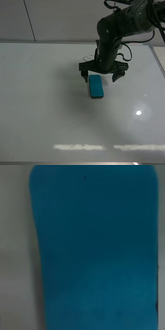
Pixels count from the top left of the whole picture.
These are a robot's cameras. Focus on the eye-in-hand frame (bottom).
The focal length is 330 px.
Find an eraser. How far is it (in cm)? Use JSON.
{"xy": [97, 253], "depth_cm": 14.0}
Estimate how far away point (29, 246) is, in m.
0.16
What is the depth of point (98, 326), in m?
0.15
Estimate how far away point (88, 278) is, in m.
0.14
